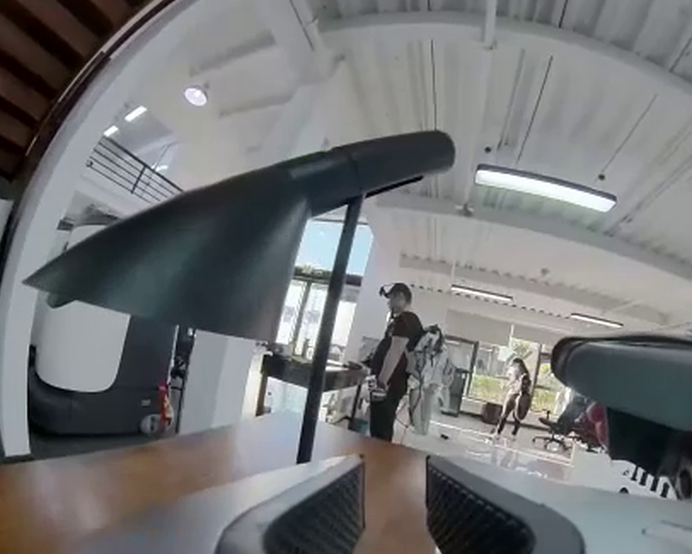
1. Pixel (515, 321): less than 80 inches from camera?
No
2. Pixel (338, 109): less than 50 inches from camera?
No
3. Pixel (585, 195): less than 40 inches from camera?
No
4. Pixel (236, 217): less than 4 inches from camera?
No
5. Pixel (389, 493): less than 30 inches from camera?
Yes
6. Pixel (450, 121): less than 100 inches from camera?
Yes
